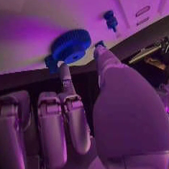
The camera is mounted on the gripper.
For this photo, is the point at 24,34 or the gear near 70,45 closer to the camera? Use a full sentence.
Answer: The point at 24,34 and the gear near 70,45 differ in depth, and the closer of them is the point at 24,34.
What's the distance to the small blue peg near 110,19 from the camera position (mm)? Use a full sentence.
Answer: In camera coordinates, the small blue peg near 110,19 has a depth of 103 mm.
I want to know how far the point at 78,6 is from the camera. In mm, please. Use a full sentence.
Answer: The camera is separated from the point at 78,6 by 78 mm.
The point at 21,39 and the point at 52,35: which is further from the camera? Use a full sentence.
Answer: Of the point at 21,39 and the point at 52,35, the more remote from the camera is the point at 52,35.
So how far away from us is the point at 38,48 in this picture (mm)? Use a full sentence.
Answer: In this image, the depth of the point at 38,48 is roughly 113 mm.
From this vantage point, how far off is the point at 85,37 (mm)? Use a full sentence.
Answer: The point at 85,37 appears at a camera distance of 120 mm.
